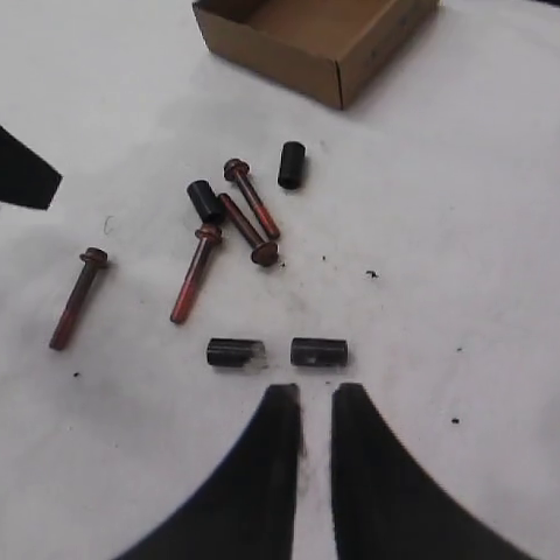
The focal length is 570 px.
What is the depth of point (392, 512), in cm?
7.2
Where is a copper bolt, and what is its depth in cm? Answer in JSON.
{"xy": [209, 233], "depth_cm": 41.4}
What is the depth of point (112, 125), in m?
0.492
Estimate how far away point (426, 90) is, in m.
0.468
